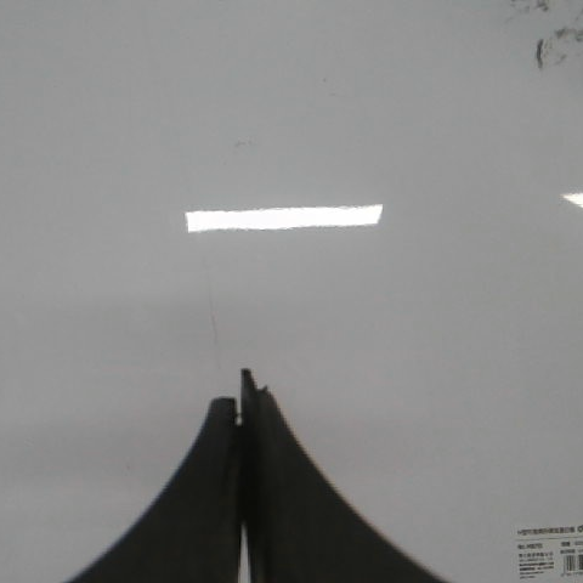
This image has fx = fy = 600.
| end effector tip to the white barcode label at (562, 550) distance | 0.259 metres. |
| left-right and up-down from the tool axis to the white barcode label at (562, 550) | 0.157 metres right / 0.158 metres down. |
